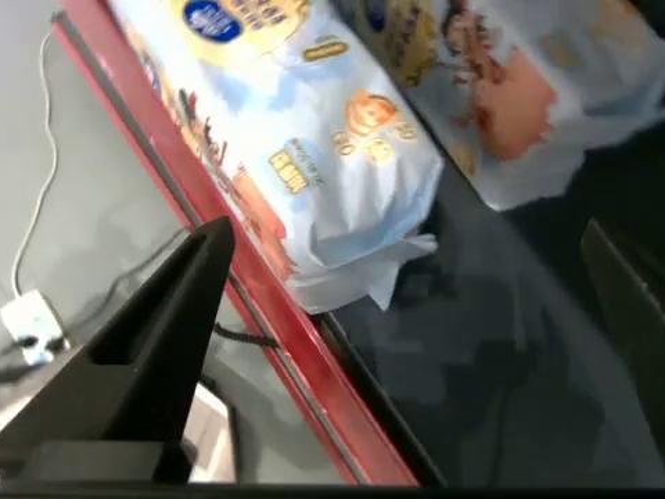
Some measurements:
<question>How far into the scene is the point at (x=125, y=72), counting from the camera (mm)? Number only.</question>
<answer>311</answer>
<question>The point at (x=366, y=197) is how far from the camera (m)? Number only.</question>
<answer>0.167</answer>
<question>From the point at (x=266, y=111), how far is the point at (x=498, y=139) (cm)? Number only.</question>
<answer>12.2</answer>
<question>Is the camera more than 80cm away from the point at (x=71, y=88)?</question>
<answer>Yes</answer>
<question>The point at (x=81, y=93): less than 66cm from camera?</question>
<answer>No</answer>
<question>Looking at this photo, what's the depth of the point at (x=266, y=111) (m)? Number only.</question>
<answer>0.176</answer>
